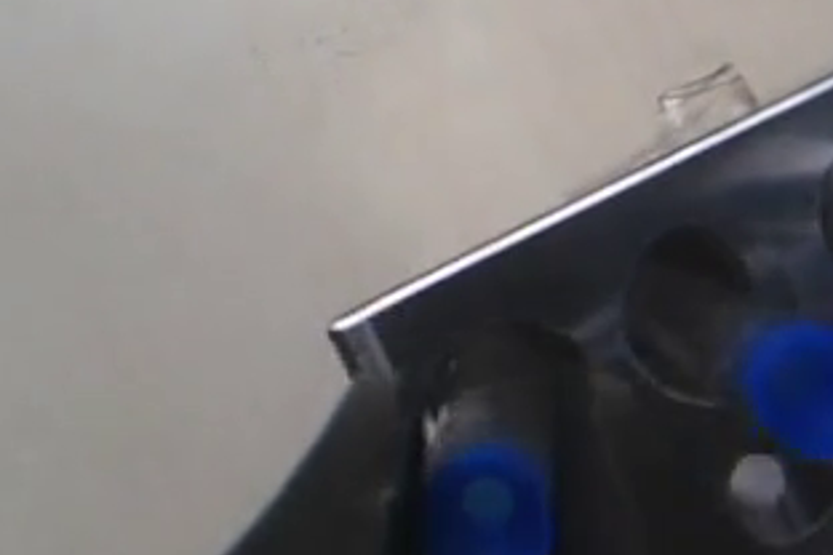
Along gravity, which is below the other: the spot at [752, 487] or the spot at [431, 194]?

The spot at [431, 194]

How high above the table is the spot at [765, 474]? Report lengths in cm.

8.5 centimeters

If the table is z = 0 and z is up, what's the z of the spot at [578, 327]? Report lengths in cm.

9.0 centimeters

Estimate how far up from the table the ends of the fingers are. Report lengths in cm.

11.9 centimeters

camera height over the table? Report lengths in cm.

24.2 centimeters

